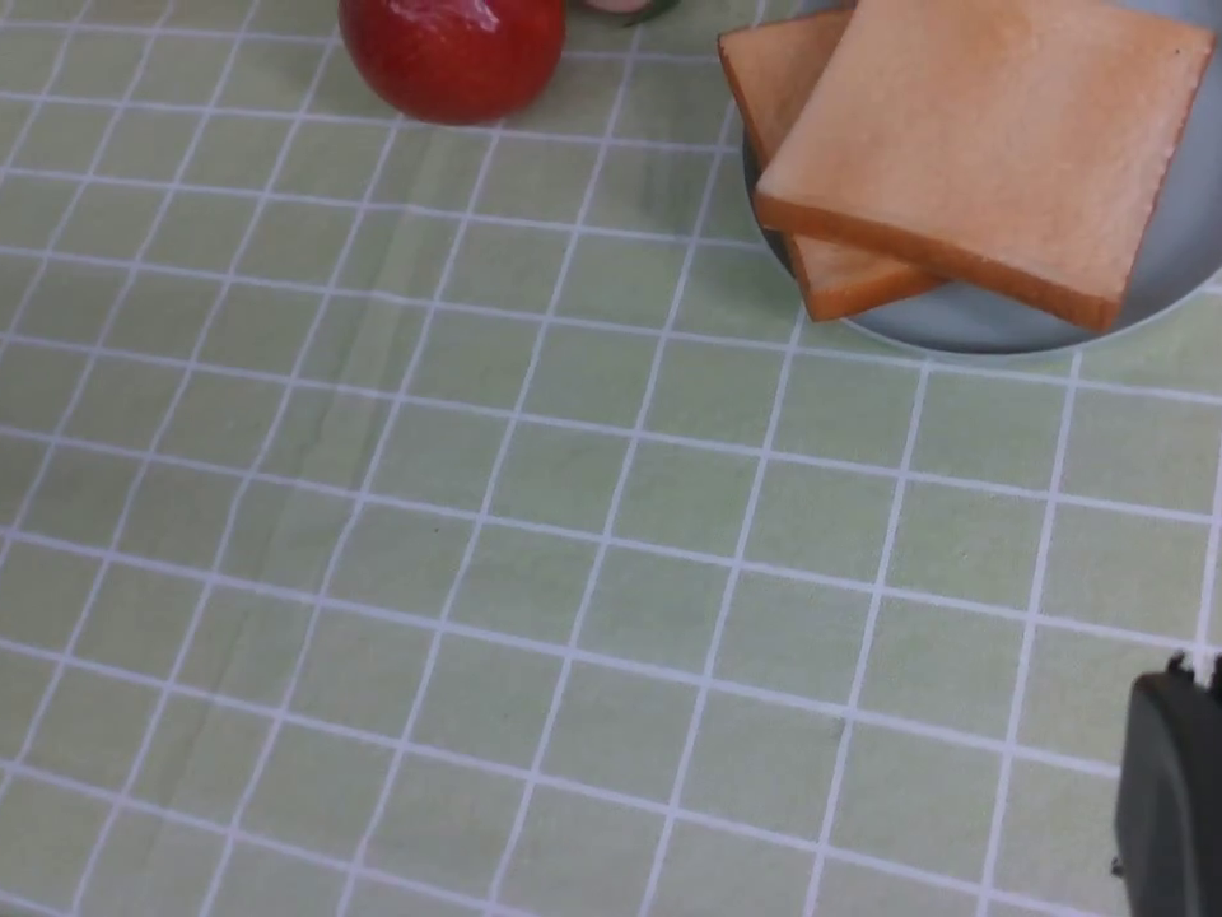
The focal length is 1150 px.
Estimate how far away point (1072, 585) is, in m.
0.36
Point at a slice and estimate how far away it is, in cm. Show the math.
Location: (970, 161)
Opposite edges: (821, 75), (1163, 184)
Size in the image = sqrt((1163 - 821)^2 + (184 - 75)^2) = 359 px
True size ≈ 11.5 cm
Distance = focal length * true size / size in the image = 1150 * 11.5 / 359 = 36.8 cm
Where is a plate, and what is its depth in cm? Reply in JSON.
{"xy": [959, 320], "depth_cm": 39.5}
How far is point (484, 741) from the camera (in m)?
0.38
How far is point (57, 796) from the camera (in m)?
0.41
